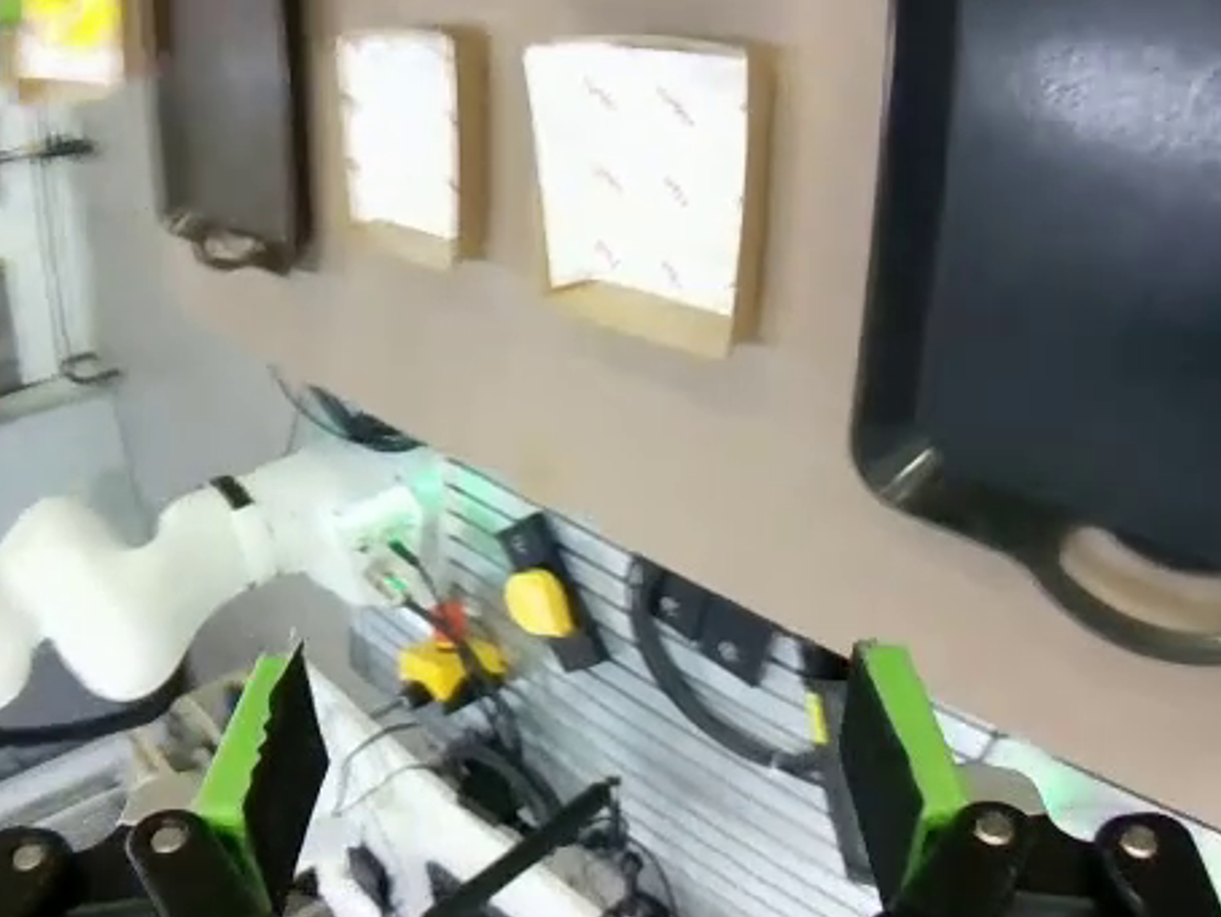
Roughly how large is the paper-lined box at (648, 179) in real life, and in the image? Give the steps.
Real span ≈ 14.7 cm
Edge pixels: (648, 41), (648, 337)
Apparent span = 337 − 41 = 296 px
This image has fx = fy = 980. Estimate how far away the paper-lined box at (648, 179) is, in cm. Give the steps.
Depth = focal length × real span ÷ apparent span = 980 × 14.7 ÷ 296 = 48.7 cm
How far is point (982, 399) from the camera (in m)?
0.380
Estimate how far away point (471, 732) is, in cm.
99.8
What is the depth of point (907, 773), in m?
0.101
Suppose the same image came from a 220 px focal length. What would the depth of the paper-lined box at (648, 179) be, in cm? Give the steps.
Depth = focal length × real span ÷ apparent span = 220 × 14.7 ÷ 296 = 10.9 cm
